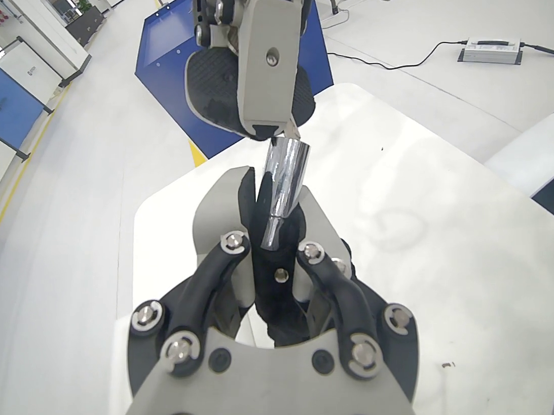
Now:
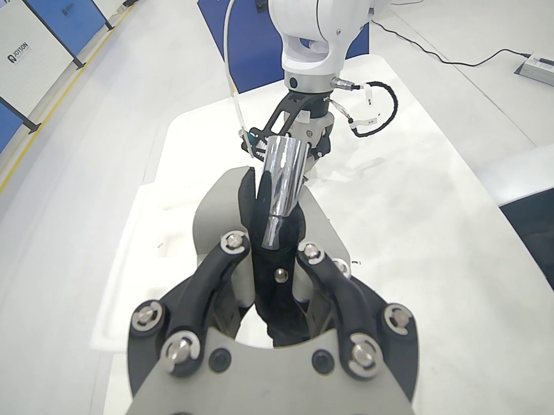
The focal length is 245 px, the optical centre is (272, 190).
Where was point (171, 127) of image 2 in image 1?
[137, 220]
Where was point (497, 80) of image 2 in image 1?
[445, 72]
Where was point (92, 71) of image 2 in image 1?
[38, 160]
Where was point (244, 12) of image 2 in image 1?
hidden
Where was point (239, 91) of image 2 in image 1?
[208, 156]
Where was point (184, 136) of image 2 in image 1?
[156, 229]
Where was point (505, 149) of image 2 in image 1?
[481, 134]
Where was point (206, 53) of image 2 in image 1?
[155, 114]
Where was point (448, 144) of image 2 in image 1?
[483, 168]
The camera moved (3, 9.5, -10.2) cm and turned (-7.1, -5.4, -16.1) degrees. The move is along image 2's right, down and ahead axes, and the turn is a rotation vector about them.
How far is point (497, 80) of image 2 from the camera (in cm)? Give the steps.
Same point in image 1: (445, 72)
Lens distortion: too large to triangulate
Estimated depth ~ 121.9 cm
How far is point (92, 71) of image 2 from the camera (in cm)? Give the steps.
Same point in image 1: (38, 160)
Lens distortion: too large to triangulate
Estimated depth ~ 321.1 cm
